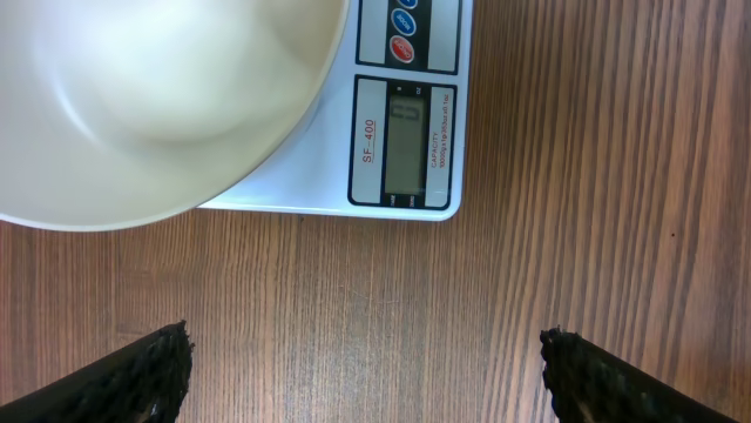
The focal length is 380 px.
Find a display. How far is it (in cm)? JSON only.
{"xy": [405, 136], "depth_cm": 20.3}
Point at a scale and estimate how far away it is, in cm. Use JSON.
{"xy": [366, 162], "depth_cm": 20.0}
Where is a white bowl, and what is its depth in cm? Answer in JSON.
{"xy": [160, 89], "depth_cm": 17.8}
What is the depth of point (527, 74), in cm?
22.2
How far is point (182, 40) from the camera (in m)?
0.181
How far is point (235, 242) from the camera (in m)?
0.221
